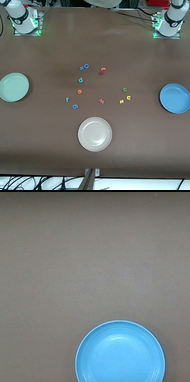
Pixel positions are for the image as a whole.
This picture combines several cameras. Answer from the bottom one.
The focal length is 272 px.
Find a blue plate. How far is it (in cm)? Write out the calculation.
Location: (120, 365)
Edge pixels: (75, 365), (165, 365)
Apparent size = 165 - 75 = 90 px
Physical size: about 19.8 cm
Depth = focal length * physical size / apparent size = 272 * 19.8 / 90 = 59.8 cm
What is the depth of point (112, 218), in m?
0.618
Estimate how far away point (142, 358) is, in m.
0.610
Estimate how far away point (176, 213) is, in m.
0.614
